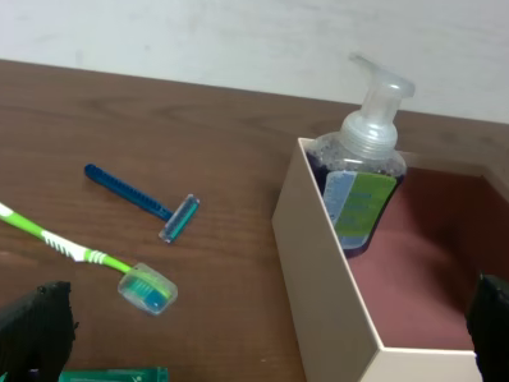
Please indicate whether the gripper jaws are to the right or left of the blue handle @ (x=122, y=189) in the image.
right
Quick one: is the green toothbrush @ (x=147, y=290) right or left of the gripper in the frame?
left
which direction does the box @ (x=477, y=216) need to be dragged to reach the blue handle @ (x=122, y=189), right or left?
left
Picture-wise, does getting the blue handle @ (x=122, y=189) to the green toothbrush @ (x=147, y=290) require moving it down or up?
down
